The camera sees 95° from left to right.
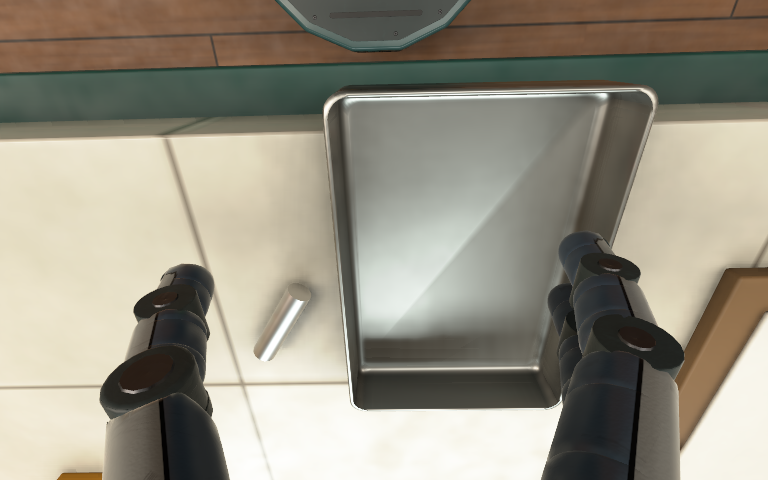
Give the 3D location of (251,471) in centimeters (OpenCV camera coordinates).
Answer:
(-12.5, 21.8, 33.1)

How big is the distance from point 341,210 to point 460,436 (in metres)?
0.239

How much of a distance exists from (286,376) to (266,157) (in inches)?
6.70

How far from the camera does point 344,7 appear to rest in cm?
71.1

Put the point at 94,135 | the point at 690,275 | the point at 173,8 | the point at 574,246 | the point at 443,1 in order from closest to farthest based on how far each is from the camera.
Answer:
the point at 574,246, the point at 94,135, the point at 690,275, the point at 443,1, the point at 173,8

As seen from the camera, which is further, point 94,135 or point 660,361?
point 94,135

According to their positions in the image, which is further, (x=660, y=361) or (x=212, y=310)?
(x=212, y=310)

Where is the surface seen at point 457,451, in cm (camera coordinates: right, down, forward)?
(6.6, 18.9, 31.5)

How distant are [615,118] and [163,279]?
20.2 cm

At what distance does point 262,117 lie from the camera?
0.759ft

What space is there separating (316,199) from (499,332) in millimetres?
154

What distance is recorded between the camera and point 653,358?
2.46 inches

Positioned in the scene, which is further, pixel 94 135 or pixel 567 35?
pixel 567 35

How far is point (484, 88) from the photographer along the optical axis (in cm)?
14.3

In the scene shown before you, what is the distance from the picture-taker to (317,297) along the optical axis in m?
0.236

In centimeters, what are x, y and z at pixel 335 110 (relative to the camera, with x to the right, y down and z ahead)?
(-2.3, -6.1, 16.7)

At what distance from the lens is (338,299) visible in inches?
9.31

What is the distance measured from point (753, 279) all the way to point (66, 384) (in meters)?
0.485

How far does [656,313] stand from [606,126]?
14.6cm

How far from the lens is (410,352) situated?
0.255 metres

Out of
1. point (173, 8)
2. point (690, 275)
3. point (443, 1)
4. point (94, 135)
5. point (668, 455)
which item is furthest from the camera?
point (173, 8)

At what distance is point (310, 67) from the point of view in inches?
8.85

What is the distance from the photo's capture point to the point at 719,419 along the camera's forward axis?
268 millimetres
